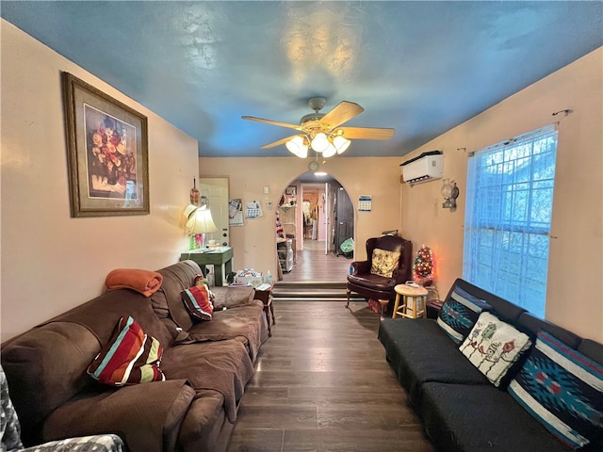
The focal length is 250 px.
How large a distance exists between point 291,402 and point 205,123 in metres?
2.85

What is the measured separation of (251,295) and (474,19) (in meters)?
2.83

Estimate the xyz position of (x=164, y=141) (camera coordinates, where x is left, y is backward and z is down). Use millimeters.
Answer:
(1492, -2768, -918)

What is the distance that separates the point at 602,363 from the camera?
50.5 inches

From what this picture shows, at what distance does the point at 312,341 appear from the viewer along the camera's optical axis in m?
2.92

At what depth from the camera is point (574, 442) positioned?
3.92ft

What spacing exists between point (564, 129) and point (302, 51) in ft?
5.76

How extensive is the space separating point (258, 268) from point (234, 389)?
315 centimetres

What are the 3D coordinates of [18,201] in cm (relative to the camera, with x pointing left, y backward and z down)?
(147, -132, -13)

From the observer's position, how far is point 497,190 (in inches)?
89.8

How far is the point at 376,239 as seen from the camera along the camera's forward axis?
14.4ft

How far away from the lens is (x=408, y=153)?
4430mm

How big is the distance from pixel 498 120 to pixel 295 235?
558 cm

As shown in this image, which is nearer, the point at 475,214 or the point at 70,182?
the point at 70,182

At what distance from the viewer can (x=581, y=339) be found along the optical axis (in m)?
1.45

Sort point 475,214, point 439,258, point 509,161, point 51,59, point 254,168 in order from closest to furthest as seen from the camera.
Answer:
1. point 51,59
2. point 509,161
3. point 475,214
4. point 439,258
5. point 254,168

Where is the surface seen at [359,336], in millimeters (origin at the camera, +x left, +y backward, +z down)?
(-691, -3033, 1321)

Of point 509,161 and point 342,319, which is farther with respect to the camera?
point 342,319

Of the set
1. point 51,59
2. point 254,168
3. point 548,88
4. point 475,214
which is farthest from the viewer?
point 254,168

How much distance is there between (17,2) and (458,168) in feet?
11.7

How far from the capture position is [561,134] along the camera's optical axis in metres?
1.68

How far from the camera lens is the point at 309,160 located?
4.66 m

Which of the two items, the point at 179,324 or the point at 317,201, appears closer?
the point at 179,324
